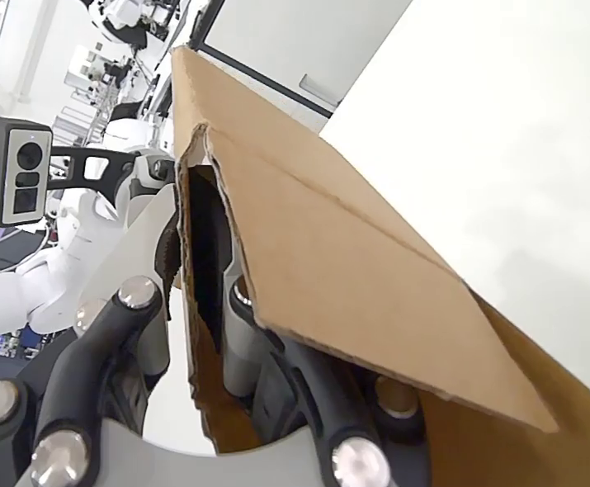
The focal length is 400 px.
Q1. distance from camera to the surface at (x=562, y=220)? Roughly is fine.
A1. about 34 centimeters

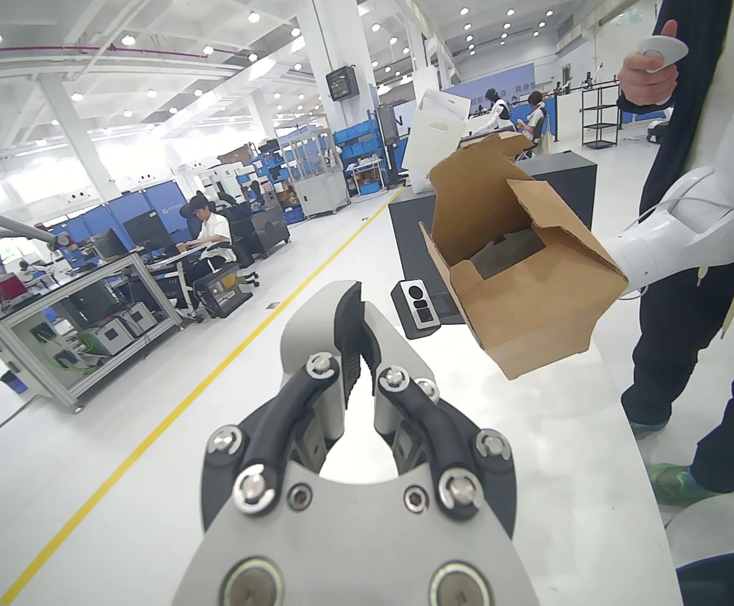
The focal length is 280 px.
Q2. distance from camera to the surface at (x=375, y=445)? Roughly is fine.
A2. about 50 centimeters

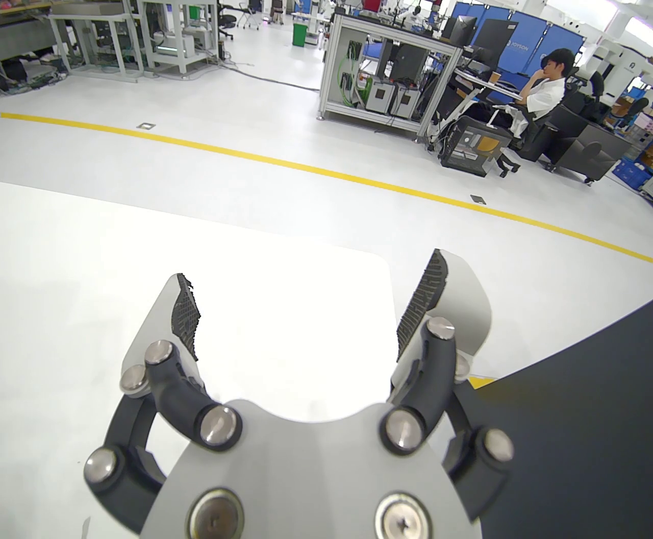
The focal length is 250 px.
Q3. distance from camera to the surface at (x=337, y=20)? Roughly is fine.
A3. about 203 centimeters

